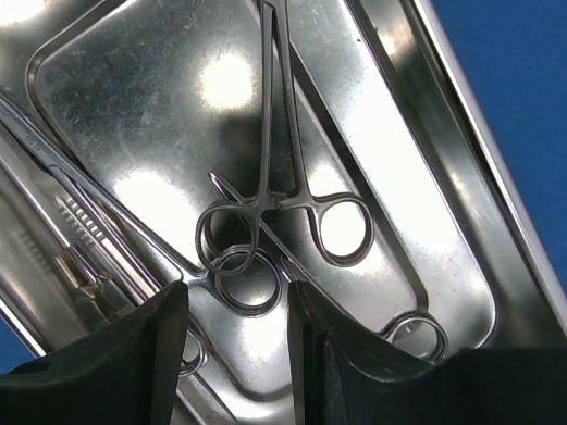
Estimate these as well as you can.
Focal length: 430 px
To center on the blue cloth at [528, 34], the arm must translate right.
Counting only the direction the gripper points, the blue cloth at [528, 34] is ahead of the jaw tips by 6.8cm.
